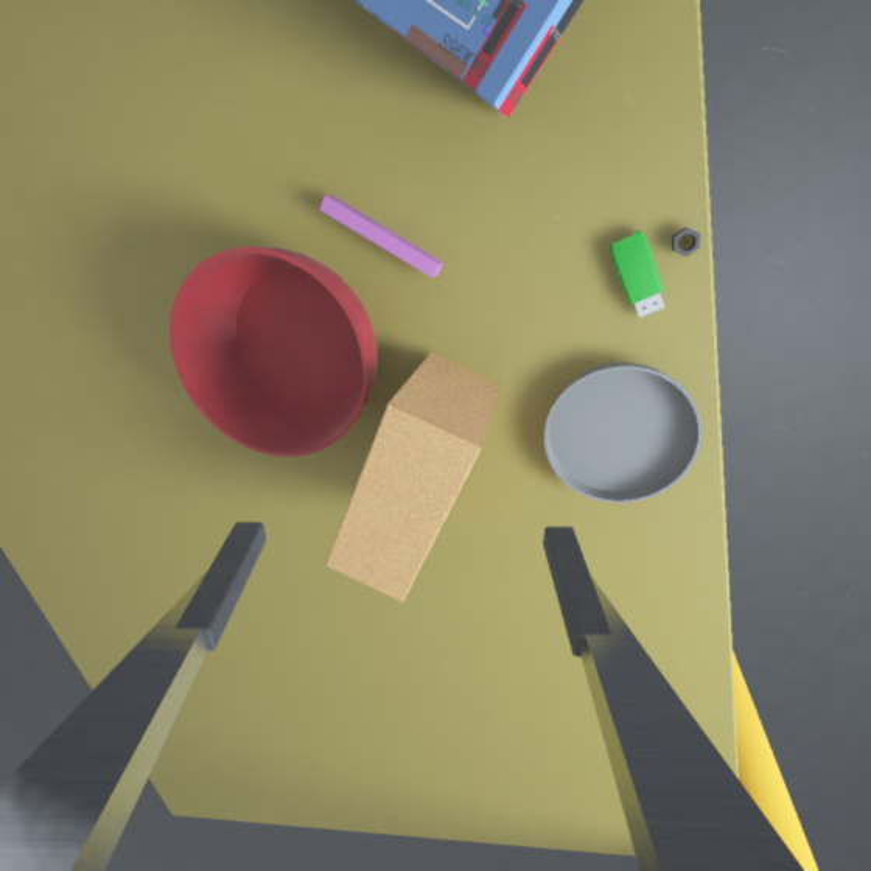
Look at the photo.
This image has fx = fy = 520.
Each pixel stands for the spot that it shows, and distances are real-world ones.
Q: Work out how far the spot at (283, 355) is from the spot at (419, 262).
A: 117 mm
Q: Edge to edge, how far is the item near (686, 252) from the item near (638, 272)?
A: 10 mm
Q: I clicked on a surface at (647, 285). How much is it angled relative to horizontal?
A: 1°
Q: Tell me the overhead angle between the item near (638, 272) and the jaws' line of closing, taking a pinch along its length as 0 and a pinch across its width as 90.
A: 62°
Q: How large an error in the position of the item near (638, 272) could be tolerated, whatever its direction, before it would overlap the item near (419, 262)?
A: 95 mm
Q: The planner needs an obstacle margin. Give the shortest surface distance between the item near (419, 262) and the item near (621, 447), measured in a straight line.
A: 104 mm
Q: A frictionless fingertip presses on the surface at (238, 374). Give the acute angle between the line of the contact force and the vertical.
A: 62°
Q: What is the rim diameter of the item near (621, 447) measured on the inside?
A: 88 mm
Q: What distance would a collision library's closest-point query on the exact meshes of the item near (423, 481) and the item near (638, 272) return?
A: 89 mm
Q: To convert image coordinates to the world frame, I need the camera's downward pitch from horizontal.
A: 63°
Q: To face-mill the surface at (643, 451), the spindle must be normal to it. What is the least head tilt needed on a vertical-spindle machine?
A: 0°
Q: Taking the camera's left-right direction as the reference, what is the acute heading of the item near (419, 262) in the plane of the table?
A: 29°
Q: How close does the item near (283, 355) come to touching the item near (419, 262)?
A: 26 mm
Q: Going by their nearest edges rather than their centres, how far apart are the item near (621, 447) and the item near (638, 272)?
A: 27 mm
